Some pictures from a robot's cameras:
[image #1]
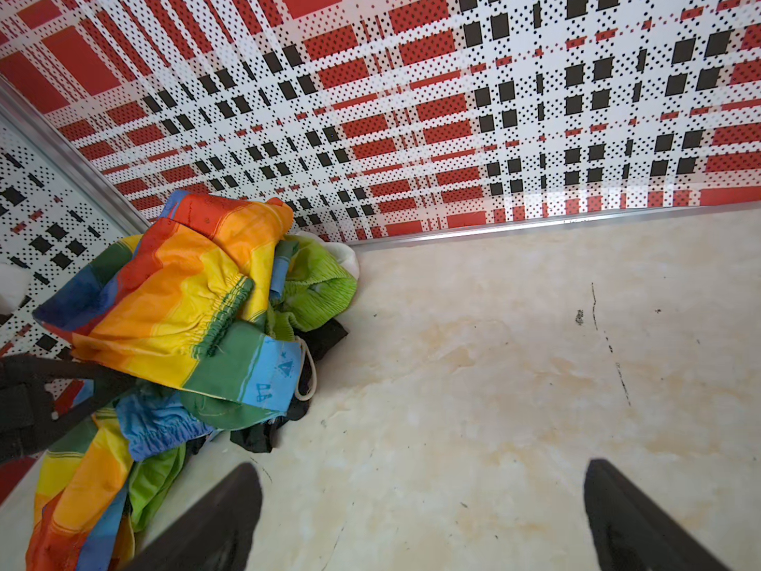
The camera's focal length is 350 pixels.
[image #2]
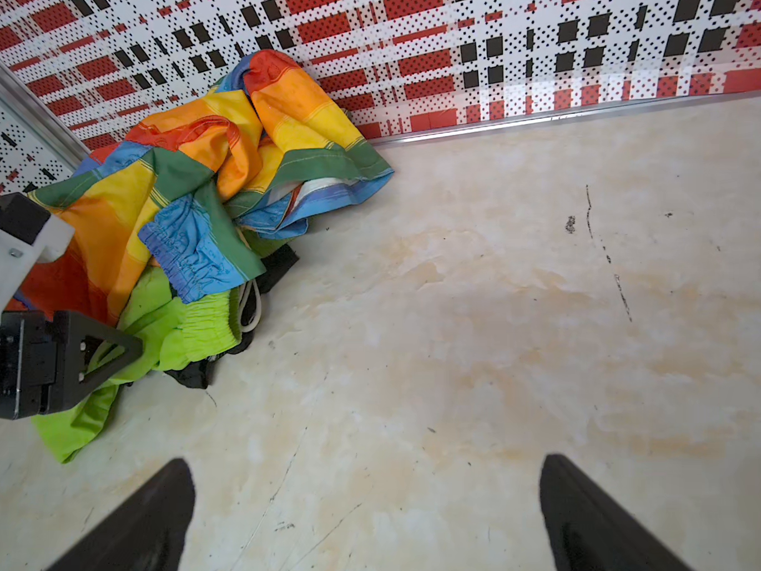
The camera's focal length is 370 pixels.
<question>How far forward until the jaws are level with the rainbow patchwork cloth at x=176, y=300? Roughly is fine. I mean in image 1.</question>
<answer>about 24 cm</answer>
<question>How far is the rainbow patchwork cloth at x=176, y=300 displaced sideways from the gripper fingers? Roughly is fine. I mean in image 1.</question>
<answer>24 cm to the left</answer>
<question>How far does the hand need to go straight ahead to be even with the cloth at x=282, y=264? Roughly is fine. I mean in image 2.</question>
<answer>about 33 cm</answer>
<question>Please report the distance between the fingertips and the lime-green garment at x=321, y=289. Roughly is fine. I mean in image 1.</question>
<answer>about 42 cm</answer>
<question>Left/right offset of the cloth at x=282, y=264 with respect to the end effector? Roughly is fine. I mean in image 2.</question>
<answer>10 cm to the left</answer>
